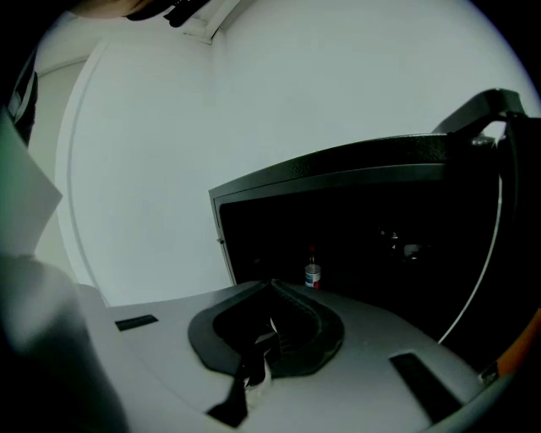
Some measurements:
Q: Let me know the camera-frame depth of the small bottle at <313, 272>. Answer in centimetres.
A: Approximately 42.4 cm
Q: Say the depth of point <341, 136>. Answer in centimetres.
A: Approximately 33.3 cm
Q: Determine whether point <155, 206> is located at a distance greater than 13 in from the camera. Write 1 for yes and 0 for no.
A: 1
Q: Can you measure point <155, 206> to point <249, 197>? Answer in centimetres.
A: Approximately 66.1 cm
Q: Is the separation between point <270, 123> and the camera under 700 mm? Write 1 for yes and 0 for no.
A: 1
